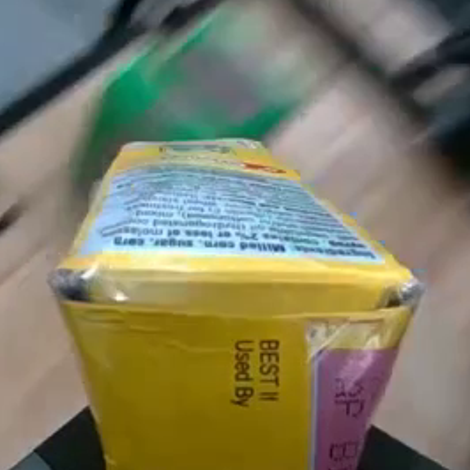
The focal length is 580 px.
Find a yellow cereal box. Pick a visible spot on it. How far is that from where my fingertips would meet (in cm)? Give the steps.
Where the fingertips would meet: pixel (216, 409), depth ≈ 11.0 cm
Yellow cereal box: pixel (239, 301), depth ≈ 5.8 cm
Forward = object depth − fingertip depth = 5.8 − 11.0 = -5.2 cm
Right of the fingertips ≈ -0.2 cm
Down from the fingertips ≈ -2.0 cm
Straight-line distance = √(forward² + right² + down²) = √((-5.2)² + (-0.2)² + (-2.0)²) = 5.6 cm
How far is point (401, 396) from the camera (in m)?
0.61
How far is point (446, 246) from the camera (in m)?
0.70
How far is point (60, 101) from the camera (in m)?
0.59
